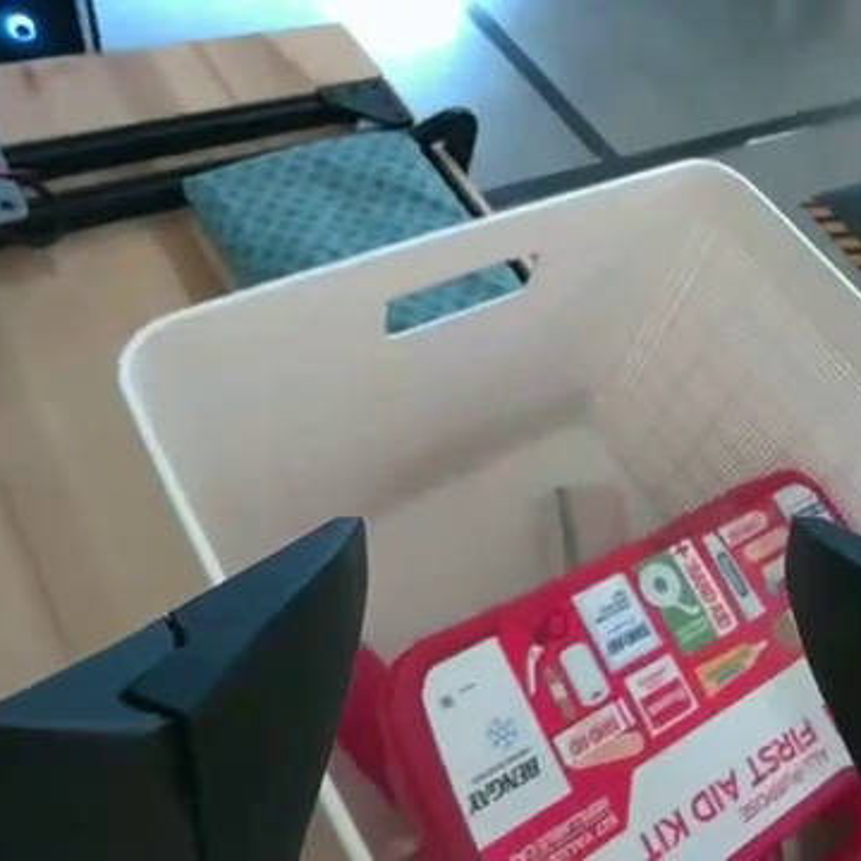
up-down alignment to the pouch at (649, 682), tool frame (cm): 15.8 down
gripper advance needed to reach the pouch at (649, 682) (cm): 17.4
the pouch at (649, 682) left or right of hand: right
